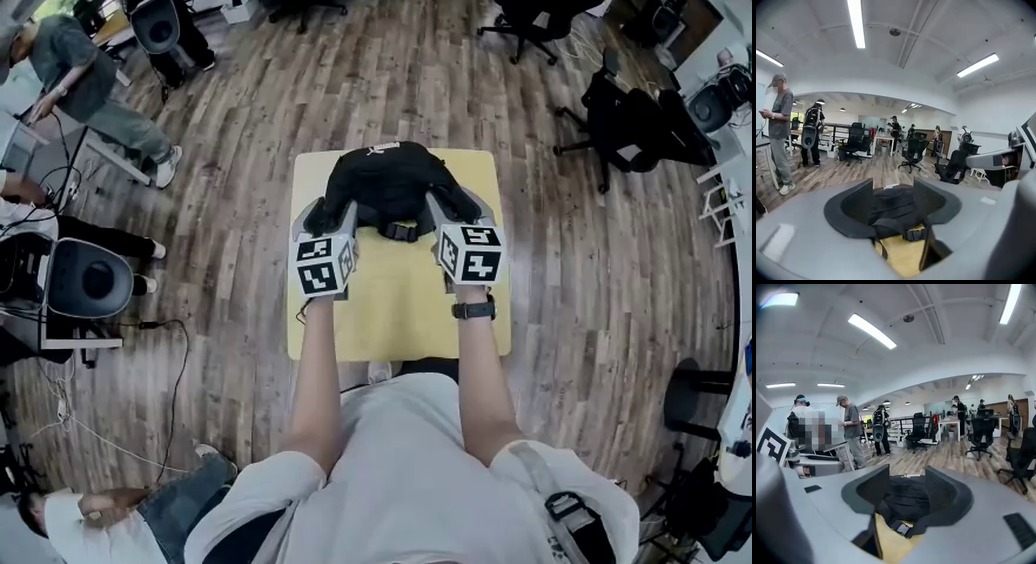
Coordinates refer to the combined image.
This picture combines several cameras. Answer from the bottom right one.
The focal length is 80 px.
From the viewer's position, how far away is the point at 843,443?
1555 mm

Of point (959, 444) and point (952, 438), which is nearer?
point (959, 444)

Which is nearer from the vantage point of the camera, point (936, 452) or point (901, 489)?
point (901, 489)

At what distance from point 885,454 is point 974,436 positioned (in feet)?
8.027

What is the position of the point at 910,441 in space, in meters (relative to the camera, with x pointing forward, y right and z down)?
(2.844, 0.505, 0.633)

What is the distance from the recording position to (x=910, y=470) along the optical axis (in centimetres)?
157.8

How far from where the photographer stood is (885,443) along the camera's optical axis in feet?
8.137

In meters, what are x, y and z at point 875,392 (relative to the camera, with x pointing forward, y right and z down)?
(3.882, -1.019, -1.521)

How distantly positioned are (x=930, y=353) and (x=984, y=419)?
8.859 ft

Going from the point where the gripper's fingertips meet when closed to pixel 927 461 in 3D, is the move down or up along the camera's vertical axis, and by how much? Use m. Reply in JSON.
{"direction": "down", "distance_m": 0.850}

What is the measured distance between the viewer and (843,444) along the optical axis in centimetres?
154.8

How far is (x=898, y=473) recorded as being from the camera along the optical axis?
1547 millimetres

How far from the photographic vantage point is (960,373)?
5.737ft

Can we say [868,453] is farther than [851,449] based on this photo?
Yes

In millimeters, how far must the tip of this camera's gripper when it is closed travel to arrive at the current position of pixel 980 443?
1974

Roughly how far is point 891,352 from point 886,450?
3669 millimetres

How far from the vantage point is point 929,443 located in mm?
2656

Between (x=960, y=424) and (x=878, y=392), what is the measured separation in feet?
12.517

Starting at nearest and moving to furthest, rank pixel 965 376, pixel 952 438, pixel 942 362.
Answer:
pixel 965 376, pixel 942 362, pixel 952 438

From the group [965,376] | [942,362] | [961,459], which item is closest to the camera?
[961,459]

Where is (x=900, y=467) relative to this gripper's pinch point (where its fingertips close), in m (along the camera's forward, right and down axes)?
(1.630, 0.078, 0.928)

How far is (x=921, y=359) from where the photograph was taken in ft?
7.786

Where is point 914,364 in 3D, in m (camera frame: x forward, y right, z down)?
(2.565, 0.606, -2.165)

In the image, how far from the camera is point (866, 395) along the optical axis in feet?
14.126

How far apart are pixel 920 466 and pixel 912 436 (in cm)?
98.9

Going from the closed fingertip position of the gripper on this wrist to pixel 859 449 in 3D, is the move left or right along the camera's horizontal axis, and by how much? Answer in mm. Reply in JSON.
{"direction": "left", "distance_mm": 819}

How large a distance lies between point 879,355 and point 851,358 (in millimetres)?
1191
